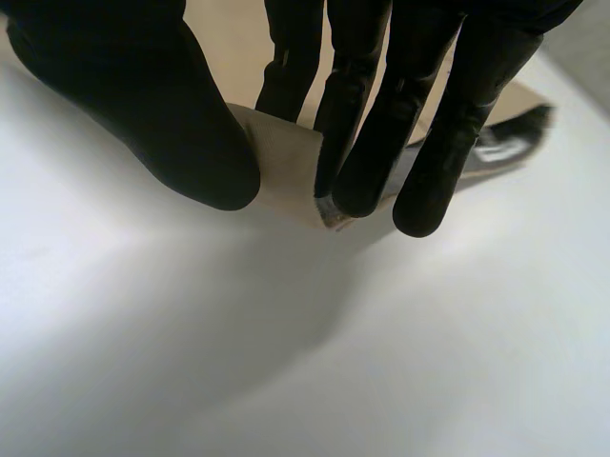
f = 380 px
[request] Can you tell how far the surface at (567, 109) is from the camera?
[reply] Approximately 52.3 cm
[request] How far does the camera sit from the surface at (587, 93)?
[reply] Approximately 57.5 cm
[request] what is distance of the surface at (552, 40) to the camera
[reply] Approximately 59.4 cm
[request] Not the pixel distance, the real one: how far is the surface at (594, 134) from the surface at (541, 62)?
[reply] Approximately 15.3 cm
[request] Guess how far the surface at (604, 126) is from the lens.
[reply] Approximately 54.0 cm
